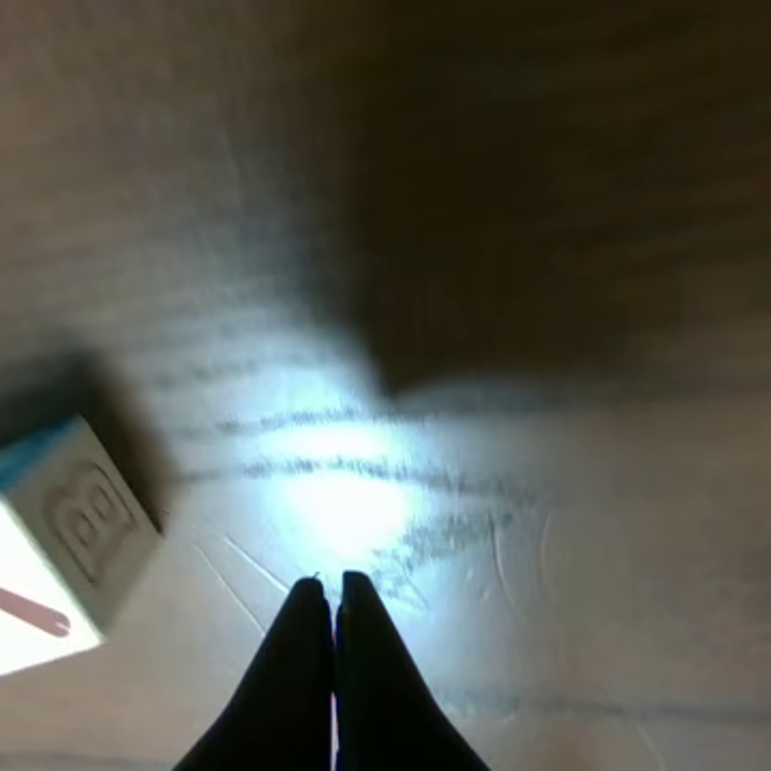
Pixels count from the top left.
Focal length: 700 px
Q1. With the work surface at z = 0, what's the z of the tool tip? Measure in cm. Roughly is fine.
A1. About 4 centimetres

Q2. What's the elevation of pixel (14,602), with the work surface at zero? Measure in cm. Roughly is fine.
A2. About 3 centimetres

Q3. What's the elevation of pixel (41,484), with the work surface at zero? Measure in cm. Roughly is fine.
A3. About 2 centimetres

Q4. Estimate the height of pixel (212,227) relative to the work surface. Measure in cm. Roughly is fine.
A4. About 0 centimetres

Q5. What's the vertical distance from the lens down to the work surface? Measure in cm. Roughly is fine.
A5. About 11 centimetres

